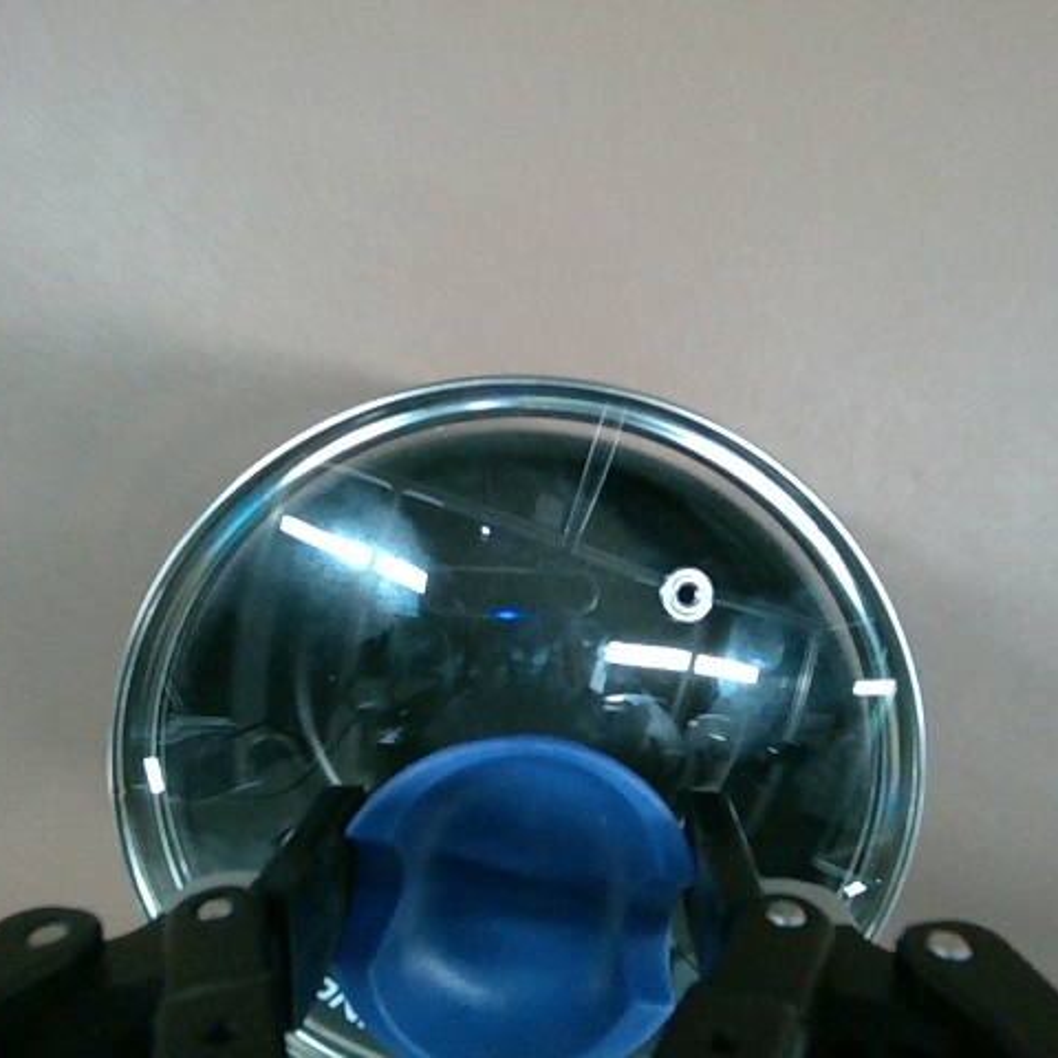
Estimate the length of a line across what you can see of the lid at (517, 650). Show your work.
Actual size ≈ 16.4 cm
Opposite edges: (131, 640), (911, 662)
Apparent size = √((911 − 131)² + (662 − 640)²) = 780 px
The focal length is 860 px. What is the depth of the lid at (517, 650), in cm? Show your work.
Depth = focal length × actual size / apparent size = 860 × 16.4 / 780 = 18.1 cm
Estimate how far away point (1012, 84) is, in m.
0.266
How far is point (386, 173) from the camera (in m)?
0.264
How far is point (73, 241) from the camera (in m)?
0.263
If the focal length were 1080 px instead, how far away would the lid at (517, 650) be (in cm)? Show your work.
Depth = focal length × actual size / apparent size = 1080 × 16.4 / 780 = 22.7 cm
